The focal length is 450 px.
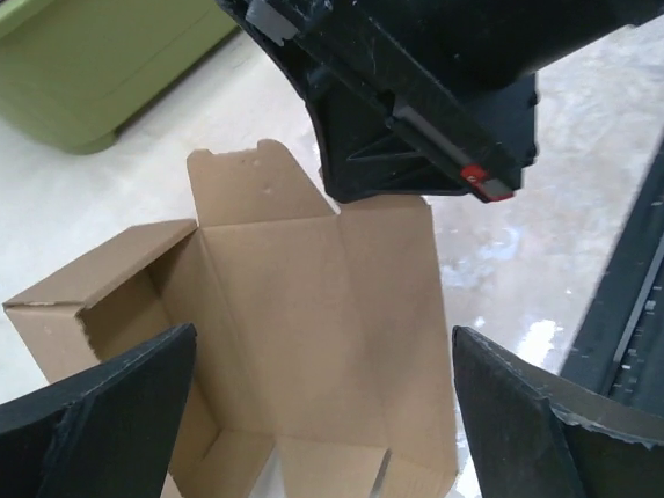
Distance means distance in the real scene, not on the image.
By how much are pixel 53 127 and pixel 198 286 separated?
243 millimetres

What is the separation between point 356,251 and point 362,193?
52mm

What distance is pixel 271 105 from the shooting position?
1.514 feet

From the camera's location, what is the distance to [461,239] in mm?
392

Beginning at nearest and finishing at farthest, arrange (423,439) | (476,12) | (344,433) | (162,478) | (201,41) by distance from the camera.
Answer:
1. (476,12)
2. (162,478)
3. (423,439)
4. (344,433)
5. (201,41)

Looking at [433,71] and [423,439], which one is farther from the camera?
[423,439]

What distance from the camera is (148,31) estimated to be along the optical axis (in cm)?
40.1

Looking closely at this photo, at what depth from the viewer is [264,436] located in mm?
339

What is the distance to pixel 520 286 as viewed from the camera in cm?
37.3

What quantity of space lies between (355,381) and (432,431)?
5.8cm

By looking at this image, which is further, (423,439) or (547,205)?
(547,205)

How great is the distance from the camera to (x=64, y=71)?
0.37m

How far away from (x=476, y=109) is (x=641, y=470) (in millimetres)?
86

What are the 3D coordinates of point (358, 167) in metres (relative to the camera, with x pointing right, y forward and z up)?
(0.011, 0.179, 0.032)

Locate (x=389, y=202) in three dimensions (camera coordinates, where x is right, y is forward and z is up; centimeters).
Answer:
(2.8, 22.0, 2.3)

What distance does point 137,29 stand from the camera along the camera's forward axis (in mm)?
390

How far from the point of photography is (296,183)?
0.23m

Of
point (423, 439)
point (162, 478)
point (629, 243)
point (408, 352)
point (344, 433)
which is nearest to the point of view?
point (162, 478)

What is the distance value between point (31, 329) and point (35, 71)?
24.0cm

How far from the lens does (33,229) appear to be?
1.449ft

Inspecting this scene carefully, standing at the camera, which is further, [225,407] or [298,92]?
[225,407]

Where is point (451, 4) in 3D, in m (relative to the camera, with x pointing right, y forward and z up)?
(0.025, 0.095, 0.052)
